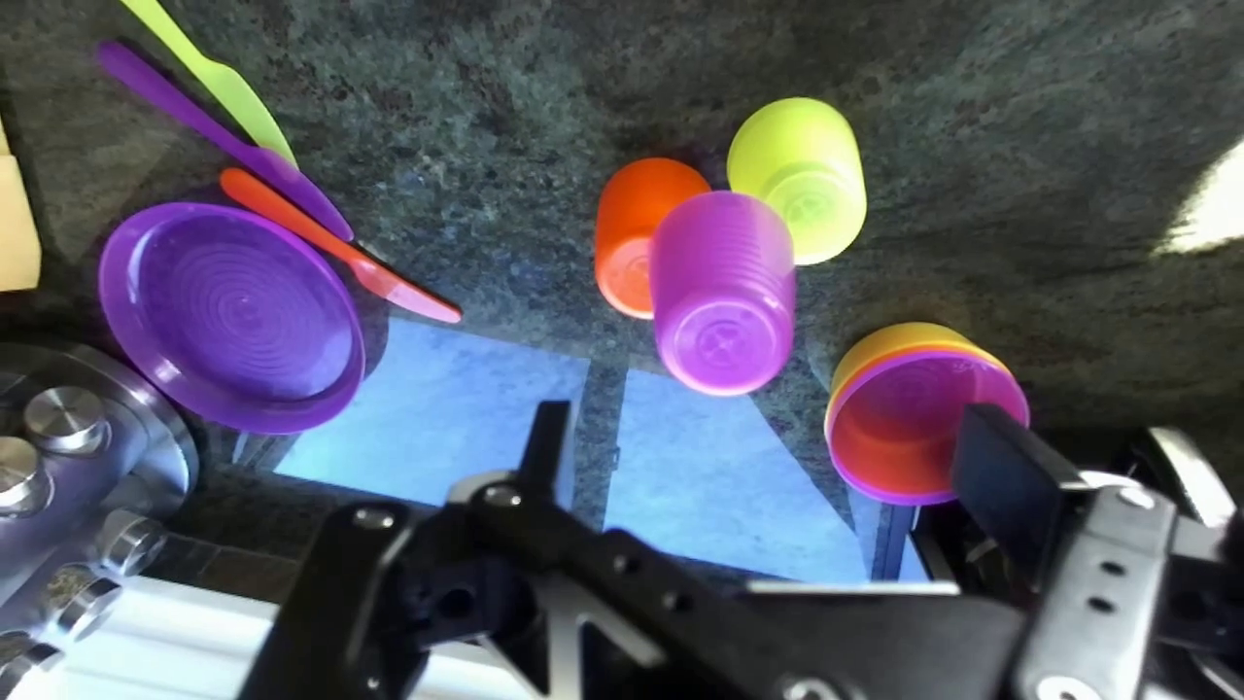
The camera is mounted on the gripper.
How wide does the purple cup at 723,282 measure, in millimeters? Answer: 63
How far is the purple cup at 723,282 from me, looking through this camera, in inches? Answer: 11.3
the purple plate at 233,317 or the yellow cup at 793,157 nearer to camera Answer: yellow cup
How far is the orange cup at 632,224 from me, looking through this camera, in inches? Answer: 14.7
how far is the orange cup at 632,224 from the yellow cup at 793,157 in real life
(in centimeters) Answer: 8.7
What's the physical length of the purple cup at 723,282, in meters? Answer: 0.093
